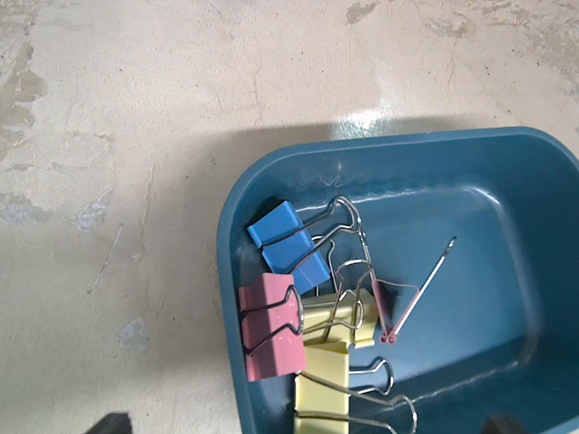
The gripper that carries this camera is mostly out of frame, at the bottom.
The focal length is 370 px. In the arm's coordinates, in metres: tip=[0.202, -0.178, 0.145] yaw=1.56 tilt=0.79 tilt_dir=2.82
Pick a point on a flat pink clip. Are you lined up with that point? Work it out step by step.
Flat pink clip: pixel (272, 327)
Where the gripper would land if it went straight down: (253, 383)
Offset right in the image ≈ 0.008 m
Offset up in the image ≈ 0.026 m
Image right, in the arm's axes = (cos(yaw), sin(yaw)) = (cos(1.56), sin(1.56)) = (0.011, 1.000)
Image up, in the arm's axes = (-sin(yaw), cos(yaw)) = (-1.000, 0.011)
Move = offset right × image right + offset up × image up = 0.008 × (0.011, 1.000) + 0.026 × (-1.000, 0.011) = (-0.026, 0.008) m
Goal = tip + move = (0.202, -0.178) + (-0.026, 0.008) = (0.176, -0.170) m
Distance to move = √((-0.026)² + 0.008²) = 0.027 m
Lined up (within 0.02 m)? 0.027 ≥ 0.02, so no
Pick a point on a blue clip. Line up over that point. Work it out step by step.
Blue clip: pixel (288, 245)
Where the gripper would land if it went straight down: (253, 383)
Offset right in the image ≈ 0.019 m
Offset up in the image ≈ 0.069 m
Image right, in the arm's axes = (cos(yaw), sin(yaw)) = (cos(1.56), sin(1.56)) = (0.011, 1.000)
Image up, in the arm's axes = (-sin(yaw), cos(yaw)) = (-1.000, 0.011)
Move = offset right × image right + offset up × image up = 0.019 × (0.011, 1.000) + 0.069 × (-1.000, 0.011) = (-0.069, 0.020) m
Goal = tip + move = (0.202, -0.178) + (-0.069, 0.020) = (0.133, -0.158) m
Distance to move = √((-0.069)² + 0.020²) = 0.072 m
Lined up to begin with (within 0.02 m)? 0.072 ≥ 0.02, so no
